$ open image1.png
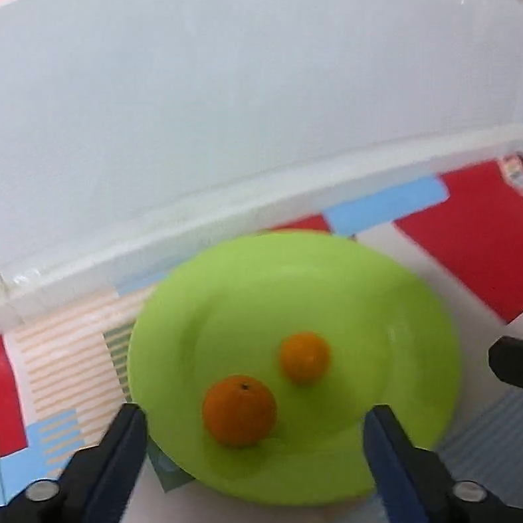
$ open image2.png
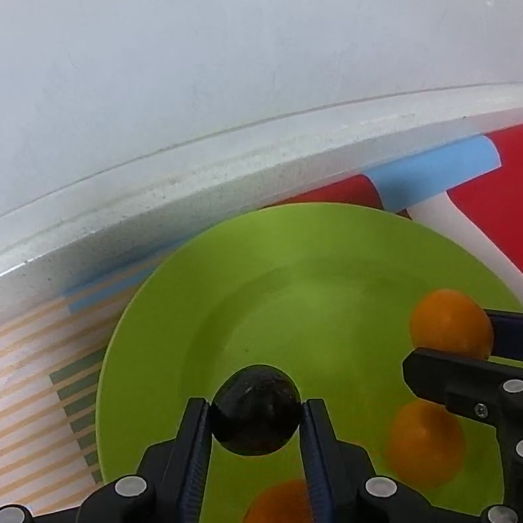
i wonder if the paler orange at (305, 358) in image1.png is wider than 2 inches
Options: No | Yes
No

